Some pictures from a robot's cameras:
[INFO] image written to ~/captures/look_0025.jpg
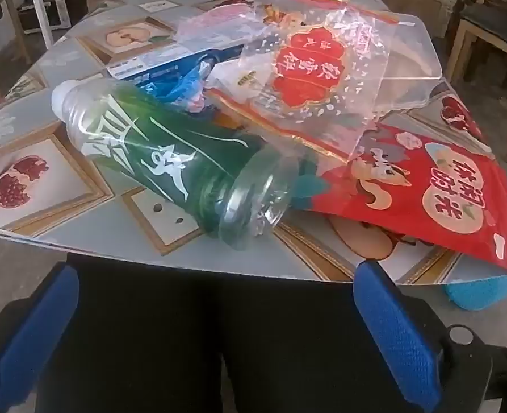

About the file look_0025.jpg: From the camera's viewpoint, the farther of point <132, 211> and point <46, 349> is point <132, 211>.
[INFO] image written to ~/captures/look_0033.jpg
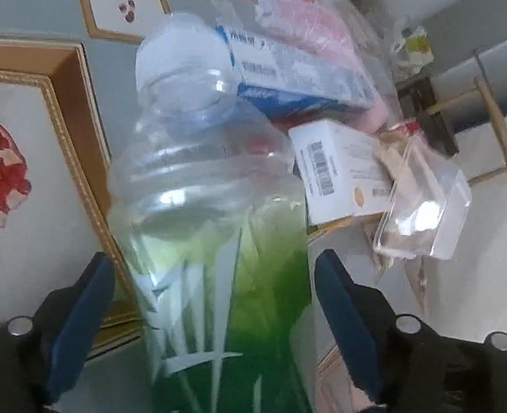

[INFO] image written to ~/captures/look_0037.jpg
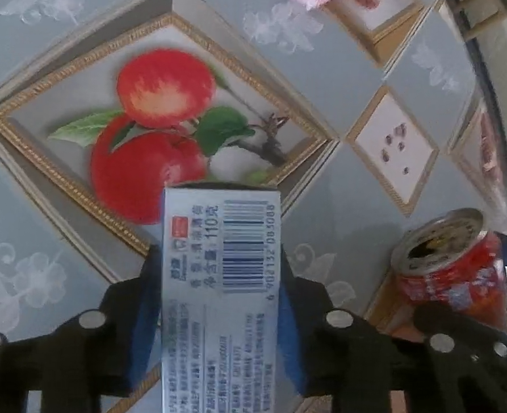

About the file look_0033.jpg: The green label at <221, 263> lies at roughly 0.09 m from the camera.
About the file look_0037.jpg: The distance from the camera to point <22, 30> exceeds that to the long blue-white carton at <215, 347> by 0.03 m.
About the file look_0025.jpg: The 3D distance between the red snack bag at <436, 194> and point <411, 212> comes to 0.03 m.
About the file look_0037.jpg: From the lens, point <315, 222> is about 0.18 m away.
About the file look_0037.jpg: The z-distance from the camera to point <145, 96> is 0.15 m.
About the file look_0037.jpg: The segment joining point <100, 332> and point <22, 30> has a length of 0.15 m.
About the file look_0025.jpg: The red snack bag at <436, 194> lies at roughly 0.24 m from the camera.
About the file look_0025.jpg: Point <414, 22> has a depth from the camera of 0.30 m.
